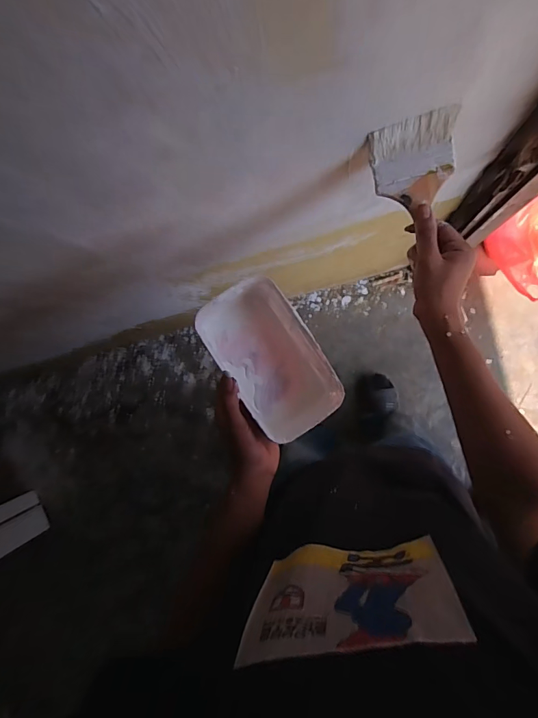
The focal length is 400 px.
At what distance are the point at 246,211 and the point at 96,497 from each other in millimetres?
1446

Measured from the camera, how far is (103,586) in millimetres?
1444

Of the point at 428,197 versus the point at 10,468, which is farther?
the point at 10,468

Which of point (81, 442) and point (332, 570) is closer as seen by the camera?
point (332, 570)

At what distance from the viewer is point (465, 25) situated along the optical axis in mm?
326

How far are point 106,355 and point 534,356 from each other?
156.4 centimetres

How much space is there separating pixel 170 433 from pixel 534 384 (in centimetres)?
130.0

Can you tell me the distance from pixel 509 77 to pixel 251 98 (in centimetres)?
28.3

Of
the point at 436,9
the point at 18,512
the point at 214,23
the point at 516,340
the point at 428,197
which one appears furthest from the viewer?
the point at 18,512

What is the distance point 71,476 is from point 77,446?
0.409 feet

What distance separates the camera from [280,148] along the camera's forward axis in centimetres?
44.9

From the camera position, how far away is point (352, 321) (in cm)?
144.7

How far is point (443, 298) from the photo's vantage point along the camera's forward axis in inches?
18.60

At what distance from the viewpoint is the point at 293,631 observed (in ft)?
0.851

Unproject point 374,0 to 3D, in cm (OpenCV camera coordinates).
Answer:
(7.5, -25.3, 28.2)

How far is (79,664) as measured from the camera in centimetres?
137.3

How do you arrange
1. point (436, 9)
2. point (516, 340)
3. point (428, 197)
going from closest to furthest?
point (436, 9) → point (428, 197) → point (516, 340)

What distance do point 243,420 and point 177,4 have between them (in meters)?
0.360

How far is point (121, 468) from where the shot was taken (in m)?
1.633

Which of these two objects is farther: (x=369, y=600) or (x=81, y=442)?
(x=81, y=442)

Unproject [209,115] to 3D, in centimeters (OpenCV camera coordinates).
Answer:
(-5.4, -22.1, 36.4)

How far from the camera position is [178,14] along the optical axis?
25.8 centimetres

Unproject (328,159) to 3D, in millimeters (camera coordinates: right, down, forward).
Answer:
(76, -251, 506)
